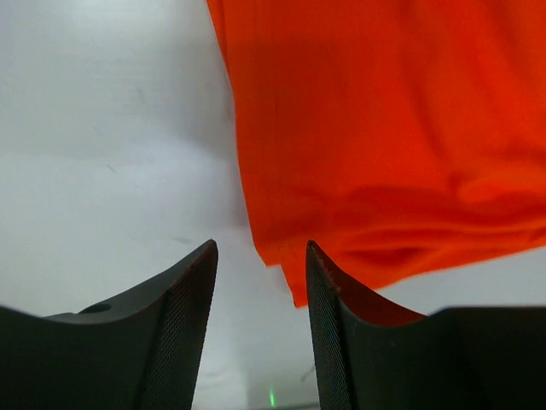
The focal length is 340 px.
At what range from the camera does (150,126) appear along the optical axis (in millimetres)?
158

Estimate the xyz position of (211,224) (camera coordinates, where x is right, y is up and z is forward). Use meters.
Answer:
(-0.036, -0.009, 0.198)

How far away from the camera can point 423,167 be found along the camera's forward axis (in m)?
0.180

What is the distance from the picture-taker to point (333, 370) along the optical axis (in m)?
0.072

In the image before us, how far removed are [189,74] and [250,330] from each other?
19.9 centimetres

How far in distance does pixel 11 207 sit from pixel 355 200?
186 mm

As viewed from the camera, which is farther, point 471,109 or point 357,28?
point 471,109

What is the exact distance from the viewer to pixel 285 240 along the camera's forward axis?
0.206 m

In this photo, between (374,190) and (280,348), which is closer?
(374,190)

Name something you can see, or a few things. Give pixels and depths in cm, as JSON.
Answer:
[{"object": "shorts", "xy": [384, 129], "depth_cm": 16.4}]

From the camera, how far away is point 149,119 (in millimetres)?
156

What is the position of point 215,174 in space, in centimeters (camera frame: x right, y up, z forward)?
(-3.1, 1.8, 17.8)

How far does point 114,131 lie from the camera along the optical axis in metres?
0.158

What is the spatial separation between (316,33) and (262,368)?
277 millimetres

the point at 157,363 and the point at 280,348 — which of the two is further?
the point at 280,348

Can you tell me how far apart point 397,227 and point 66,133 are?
185 mm

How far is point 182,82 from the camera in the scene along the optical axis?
148 mm

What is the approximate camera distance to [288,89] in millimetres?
151
